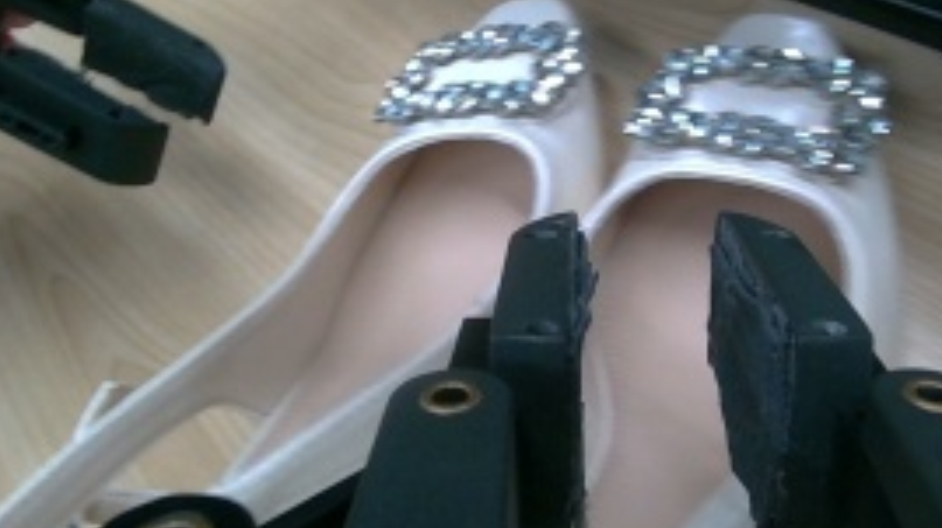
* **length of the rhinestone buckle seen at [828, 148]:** 5.7 centimeters
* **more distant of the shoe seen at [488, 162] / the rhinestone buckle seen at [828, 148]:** the shoe
